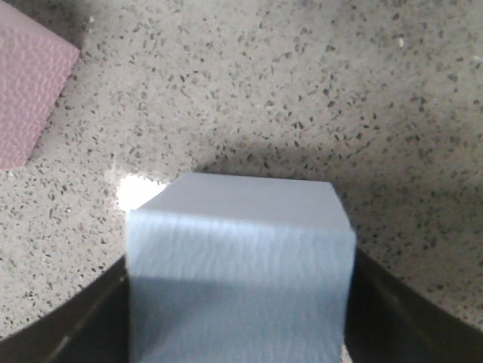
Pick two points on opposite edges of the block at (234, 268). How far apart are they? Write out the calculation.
Physical span ≈ 5.8 cm
Edge pixels: (127, 268), (353, 268)
Span in the image = 353 - 127 = 226 px
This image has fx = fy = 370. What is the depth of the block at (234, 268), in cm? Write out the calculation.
Distance = focal length × physical span / span in the image = 370 × 5.8 / 226 = 9.5 cm
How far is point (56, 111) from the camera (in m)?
0.17
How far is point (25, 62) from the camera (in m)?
0.13
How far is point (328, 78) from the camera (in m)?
0.15
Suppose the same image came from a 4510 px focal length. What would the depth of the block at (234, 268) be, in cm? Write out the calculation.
Distance = focal length × physical span / span in the image = 4510 × 5.8 / 226 = 115.7 cm
